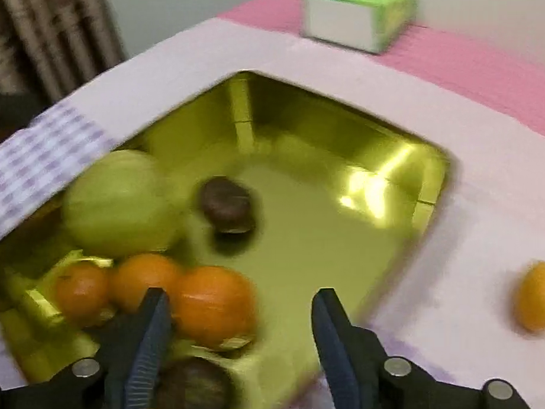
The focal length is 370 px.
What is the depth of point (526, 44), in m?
0.304
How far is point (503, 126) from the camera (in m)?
0.255
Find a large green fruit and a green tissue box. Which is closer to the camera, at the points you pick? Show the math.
Large green fruit: pixel (122, 209), depth ≈ 17.6 cm
Green tissue box: pixel (361, 12), depth ≈ 32.8 cm
Depths: 17.6 < 32.8
Closer: large green fruit
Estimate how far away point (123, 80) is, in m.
0.389
